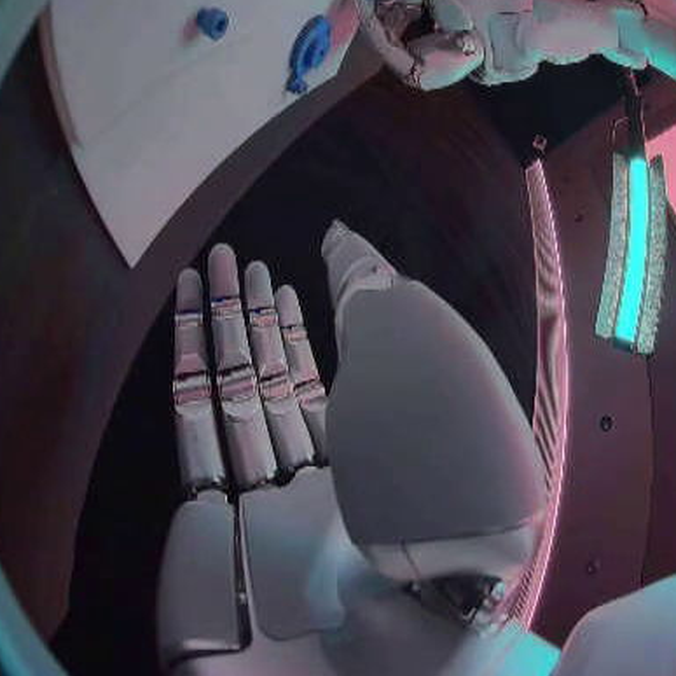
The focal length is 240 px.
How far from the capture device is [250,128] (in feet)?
0.714

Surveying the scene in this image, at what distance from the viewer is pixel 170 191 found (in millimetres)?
159

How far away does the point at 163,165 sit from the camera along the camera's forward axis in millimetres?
129

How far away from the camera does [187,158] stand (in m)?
0.155

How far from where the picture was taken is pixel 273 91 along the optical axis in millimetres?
201

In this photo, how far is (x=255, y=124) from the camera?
22.1 cm

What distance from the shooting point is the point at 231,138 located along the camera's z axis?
0.199 metres
